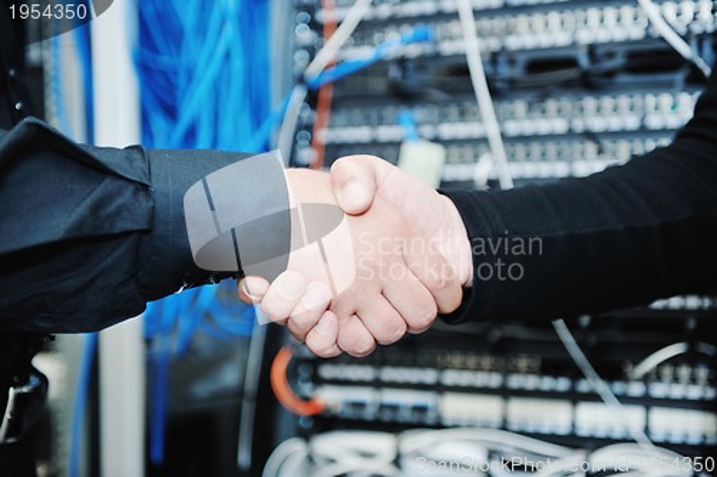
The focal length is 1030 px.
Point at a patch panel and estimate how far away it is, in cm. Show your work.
Pixel: (516, 118)
Edge pixels: (321, 132), (691, 109)
Apparent size = sqrt((691 - 321)**2 + (132 - 109)**2) = 371 px
True size ~ 38.7 cm
Depth = focal length * true size / apparent size = 1030 * 38.7 / 371 = 107.4 cm
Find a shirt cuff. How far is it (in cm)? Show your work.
Pixel: (172, 222)
Edge pixels: (161, 297), (190, 151)
Apparent size = sqrt((190 - 161)**2 + (297 - 151)**2) = 149 px
True size ~ 12.4 cm
Depth = focal length * true size / apparent size = 1030 * 12.4 / 149 = 85.7 cm
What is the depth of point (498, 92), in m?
1.080
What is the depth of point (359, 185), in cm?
92.1
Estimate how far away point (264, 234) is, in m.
0.888
